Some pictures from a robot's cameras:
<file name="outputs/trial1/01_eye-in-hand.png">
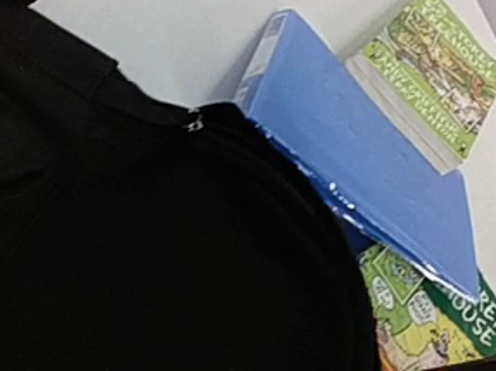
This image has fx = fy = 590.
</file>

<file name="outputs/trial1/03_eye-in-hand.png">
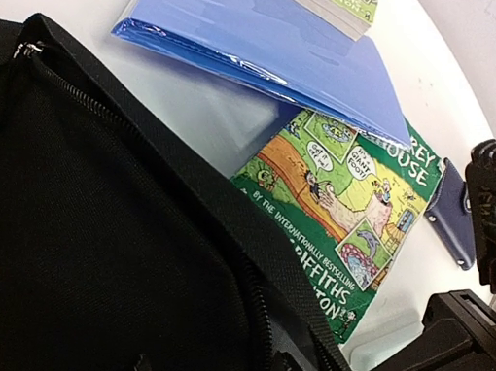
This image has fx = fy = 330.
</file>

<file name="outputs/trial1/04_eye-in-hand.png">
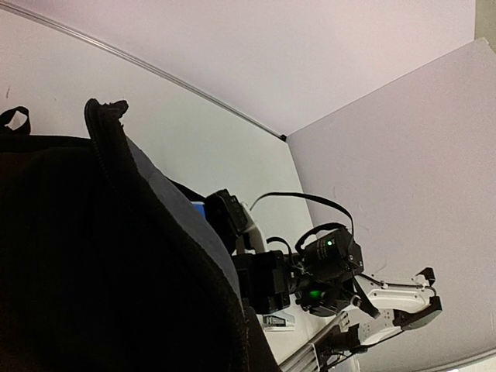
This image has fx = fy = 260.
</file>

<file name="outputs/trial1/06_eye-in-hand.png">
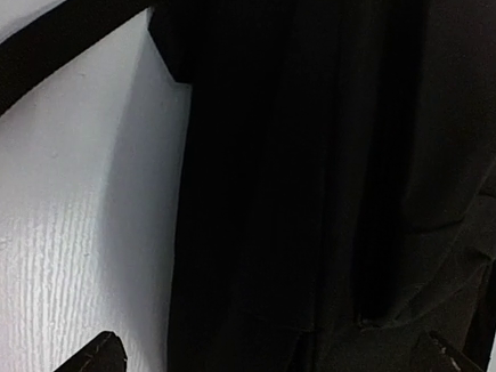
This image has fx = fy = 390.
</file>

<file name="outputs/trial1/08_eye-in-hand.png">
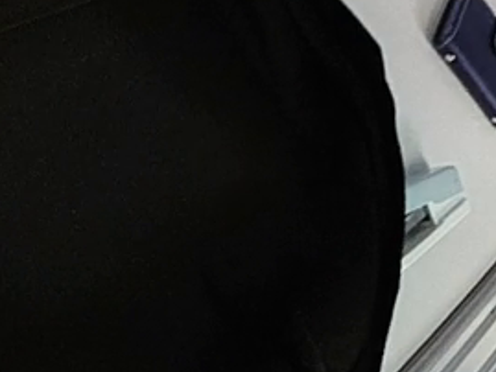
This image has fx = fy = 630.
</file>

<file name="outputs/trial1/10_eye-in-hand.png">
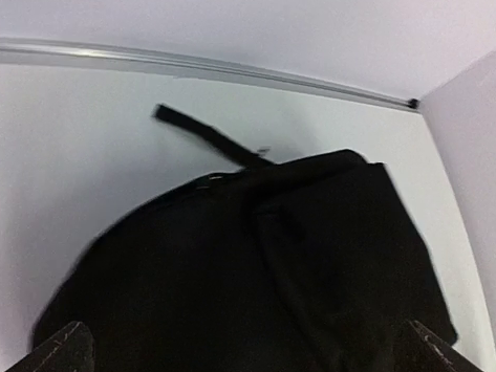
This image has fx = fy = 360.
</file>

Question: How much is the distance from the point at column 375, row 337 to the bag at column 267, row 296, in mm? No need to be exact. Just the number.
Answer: 95

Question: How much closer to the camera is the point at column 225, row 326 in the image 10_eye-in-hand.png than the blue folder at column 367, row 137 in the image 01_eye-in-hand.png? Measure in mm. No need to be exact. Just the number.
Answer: 230

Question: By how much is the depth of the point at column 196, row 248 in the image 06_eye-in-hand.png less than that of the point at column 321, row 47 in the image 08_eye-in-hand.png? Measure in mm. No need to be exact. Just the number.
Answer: 68

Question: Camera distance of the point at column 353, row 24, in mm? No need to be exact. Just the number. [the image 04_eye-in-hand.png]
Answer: 584

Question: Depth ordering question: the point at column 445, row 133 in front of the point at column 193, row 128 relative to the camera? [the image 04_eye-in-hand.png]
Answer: no

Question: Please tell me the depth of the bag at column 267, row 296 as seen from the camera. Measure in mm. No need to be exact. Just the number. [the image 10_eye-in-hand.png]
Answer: 247

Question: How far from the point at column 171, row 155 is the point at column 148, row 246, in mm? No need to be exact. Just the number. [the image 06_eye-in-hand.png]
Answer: 50

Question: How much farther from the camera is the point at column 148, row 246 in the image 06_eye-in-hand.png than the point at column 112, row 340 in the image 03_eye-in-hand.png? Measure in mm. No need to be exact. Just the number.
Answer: 71

